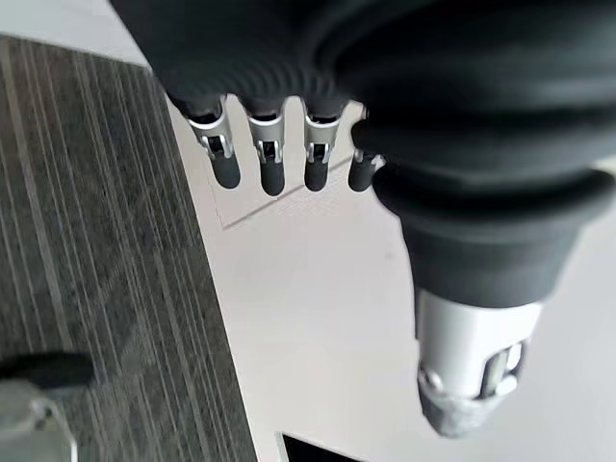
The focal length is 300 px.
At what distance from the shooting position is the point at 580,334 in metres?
0.25

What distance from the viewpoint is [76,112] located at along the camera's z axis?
1.815ft

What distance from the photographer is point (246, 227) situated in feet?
1.85

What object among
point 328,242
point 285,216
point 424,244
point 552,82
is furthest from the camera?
point 285,216

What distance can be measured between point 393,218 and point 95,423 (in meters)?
0.55

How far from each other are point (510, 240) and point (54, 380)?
0.62 m

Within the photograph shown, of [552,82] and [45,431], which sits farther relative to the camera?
[45,431]

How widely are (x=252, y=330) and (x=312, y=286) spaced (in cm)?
20.0

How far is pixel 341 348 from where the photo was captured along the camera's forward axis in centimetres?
44.1

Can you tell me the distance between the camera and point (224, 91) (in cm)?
8.0

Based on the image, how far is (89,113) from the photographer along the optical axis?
0.57 meters

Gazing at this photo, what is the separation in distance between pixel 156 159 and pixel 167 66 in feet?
2.15

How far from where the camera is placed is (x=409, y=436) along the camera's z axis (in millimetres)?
381

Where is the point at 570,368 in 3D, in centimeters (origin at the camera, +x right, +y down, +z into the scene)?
(22.2, 10.2, 25.6)

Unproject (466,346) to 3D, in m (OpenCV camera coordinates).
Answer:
(0.036, 0.023, 0.070)

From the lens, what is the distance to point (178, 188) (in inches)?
25.84

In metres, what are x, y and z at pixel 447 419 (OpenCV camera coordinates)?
(0.039, 0.050, 0.088)

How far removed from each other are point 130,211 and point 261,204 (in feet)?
0.87

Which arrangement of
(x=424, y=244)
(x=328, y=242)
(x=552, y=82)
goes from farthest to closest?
(x=328, y=242) → (x=424, y=244) → (x=552, y=82)

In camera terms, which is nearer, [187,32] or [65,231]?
[187,32]

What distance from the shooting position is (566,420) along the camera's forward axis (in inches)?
10.38

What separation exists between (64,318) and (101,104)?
1.337 feet

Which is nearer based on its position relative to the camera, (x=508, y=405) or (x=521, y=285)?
(x=521, y=285)
